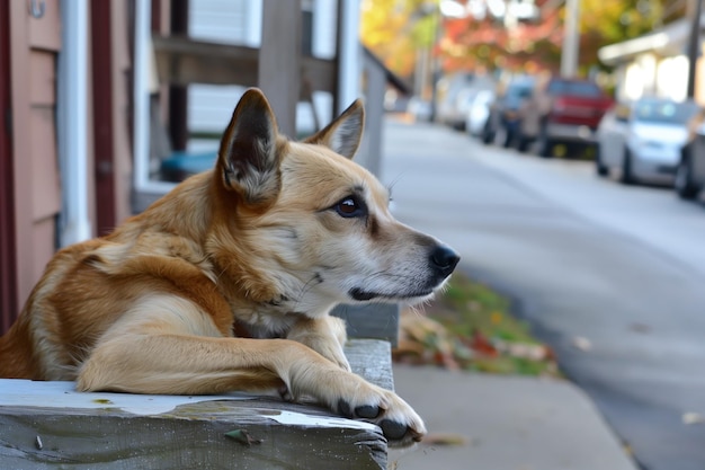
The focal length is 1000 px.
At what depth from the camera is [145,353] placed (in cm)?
210

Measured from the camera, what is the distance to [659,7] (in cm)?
4044

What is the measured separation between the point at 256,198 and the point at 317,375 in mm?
584

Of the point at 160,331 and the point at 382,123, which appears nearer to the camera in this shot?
the point at 160,331

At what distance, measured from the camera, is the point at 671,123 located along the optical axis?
65.2ft

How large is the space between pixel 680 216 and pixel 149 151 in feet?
33.7

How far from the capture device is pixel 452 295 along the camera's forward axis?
838 centimetres

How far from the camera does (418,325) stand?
7055mm

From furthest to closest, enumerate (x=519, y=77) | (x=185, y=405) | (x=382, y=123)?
(x=519, y=77)
(x=382, y=123)
(x=185, y=405)

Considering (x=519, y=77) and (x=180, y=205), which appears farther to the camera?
(x=519, y=77)

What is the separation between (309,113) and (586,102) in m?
16.1

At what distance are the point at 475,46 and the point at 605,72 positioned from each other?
699 cm

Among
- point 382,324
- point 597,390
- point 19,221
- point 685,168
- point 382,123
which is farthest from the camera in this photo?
point 685,168

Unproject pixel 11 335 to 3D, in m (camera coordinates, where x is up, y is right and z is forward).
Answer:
(-0.27, -0.91, 2.68)

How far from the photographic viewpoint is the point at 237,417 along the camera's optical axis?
1.85 m

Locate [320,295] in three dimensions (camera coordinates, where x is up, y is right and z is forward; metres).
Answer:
(-0.15, -0.08, 2.54)

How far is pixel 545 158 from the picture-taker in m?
28.0

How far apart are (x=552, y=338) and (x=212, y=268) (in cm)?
531

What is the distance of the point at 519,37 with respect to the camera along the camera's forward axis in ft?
163

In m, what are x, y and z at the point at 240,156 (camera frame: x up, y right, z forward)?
(0.19, -0.28, 2.47)

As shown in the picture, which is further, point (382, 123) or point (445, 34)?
point (445, 34)

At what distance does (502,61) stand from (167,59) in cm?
4613

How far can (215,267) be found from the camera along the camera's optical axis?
2.42 m
